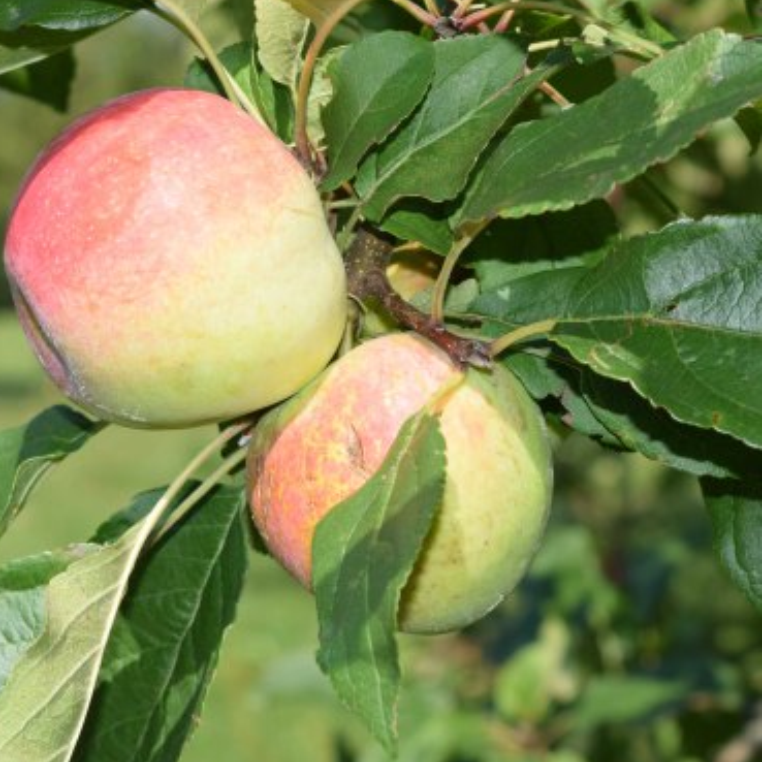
<question>What's the depth to the point at (139, 197) (m)?</question>
<answer>0.507</answer>
<question>Estimate depth: the small green fruit seen at (358, 447). (Unit: m)</question>
<answer>0.514</answer>
<question>What's the length of the vector from the apple seen at (174, 263) to the small green fruit seen at (358, 447) (m)?</question>
<answer>0.059</answer>
<question>Camera distance of the apple seen at (174, 263) (m)?</question>
<answer>0.502</answer>
<question>Along the viewing direction, how far away is the point at (637, 420) (m)?</question>
<answer>0.524</answer>
<question>Please report the distance between the lens and the point at (263, 323). (Unit: m)</question>
<answer>0.508</answer>
<question>The point at (205, 585) is how far from the camera (m)?</question>
<answer>0.582</answer>
<question>In the actual world, the point at (263, 323) is how far from the point at (139, 197) (m)?</question>
<answer>0.039</answer>
